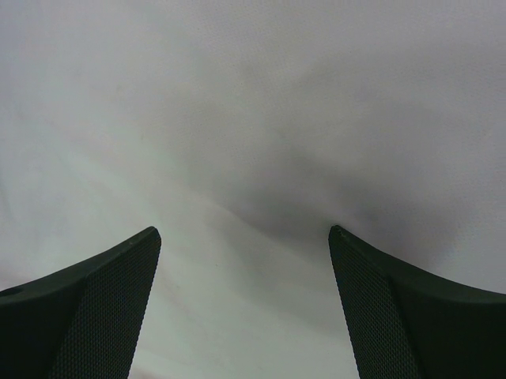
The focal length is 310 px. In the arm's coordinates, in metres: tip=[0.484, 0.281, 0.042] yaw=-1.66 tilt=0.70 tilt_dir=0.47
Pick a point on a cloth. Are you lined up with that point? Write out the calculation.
Cloth: pixel (239, 126)
Going straight down, the gripper lands at: (259, 216)
Gap right in the picture ~ -0.009 m
Gap up in the picture ~ 0.047 m
Picture right, in the arm's axes = (cos(yaw), sin(yaw)) = (cos(-1.66), sin(-1.66)) = (-0.089, -0.996)
Picture up, in the arm's axes = (-sin(yaw), cos(yaw)) = (0.996, -0.089)
Move = gap right * picture right + gap up * picture up = -0.009 * (-0.089, -0.996) + 0.047 * (0.996, -0.089) = (0.048, 0.005) m
Target = tip + move = (0.484, 0.281) + (0.048, 0.005) = (0.532, 0.286) m
Length of the move = sqrt(0.048**2 + 0.005**2) = 0.048 m
Lined up (within 0.02 m)? 0.048 >= 0.02, so no
